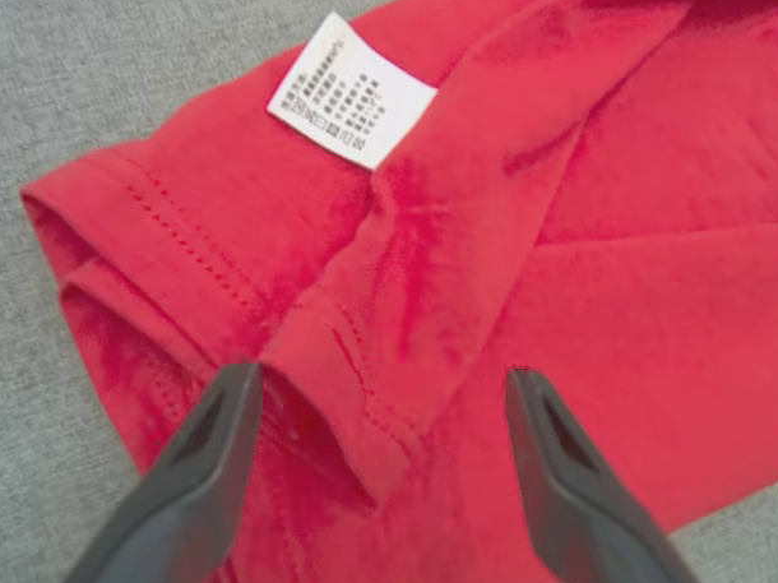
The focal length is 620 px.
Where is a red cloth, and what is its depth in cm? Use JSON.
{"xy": [679, 216], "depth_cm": 17.1}
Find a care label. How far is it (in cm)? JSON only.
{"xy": [350, 101], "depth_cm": 14.2}
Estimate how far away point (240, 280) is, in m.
0.128
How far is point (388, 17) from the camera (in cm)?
14.9
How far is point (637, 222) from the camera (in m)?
0.167
